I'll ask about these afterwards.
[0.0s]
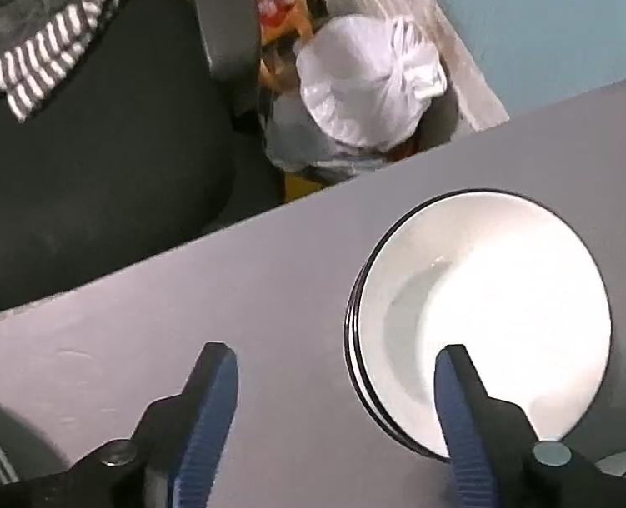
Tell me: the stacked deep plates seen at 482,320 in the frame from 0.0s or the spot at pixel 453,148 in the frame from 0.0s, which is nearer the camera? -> the stacked deep plates seen at 482,320 in the frame from 0.0s
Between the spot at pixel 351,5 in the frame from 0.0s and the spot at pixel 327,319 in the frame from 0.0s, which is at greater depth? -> the spot at pixel 351,5 in the frame from 0.0s
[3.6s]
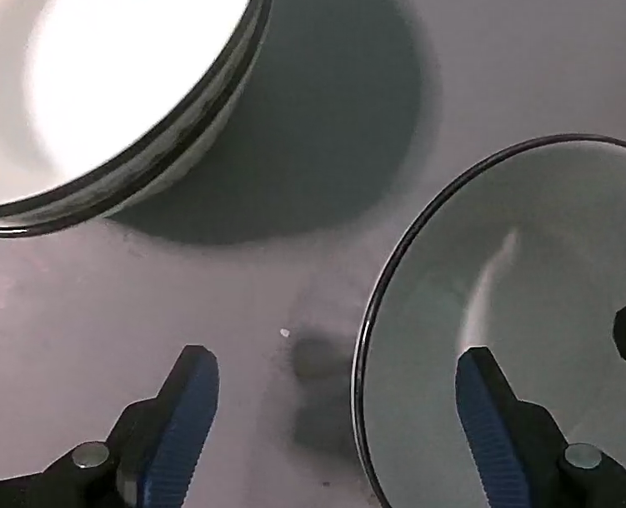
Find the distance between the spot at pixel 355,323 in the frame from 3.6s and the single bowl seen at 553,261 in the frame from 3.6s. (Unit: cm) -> ~6.4 cm
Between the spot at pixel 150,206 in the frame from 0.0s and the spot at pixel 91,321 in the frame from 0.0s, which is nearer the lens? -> the spot at pixel 91,321 in the frame from 0.0s
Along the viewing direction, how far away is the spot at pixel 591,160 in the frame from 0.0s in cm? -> ~27.6 cm
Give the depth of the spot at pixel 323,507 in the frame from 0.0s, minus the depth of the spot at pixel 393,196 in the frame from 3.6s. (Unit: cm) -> 8.0 cm
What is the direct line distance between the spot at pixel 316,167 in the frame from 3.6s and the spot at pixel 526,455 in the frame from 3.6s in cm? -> ~10.8 cm
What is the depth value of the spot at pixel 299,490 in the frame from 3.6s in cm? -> ~15.5 cm
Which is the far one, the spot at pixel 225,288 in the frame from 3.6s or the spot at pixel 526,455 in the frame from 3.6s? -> the spot at pixel 225,288 in the frame from 3.6s
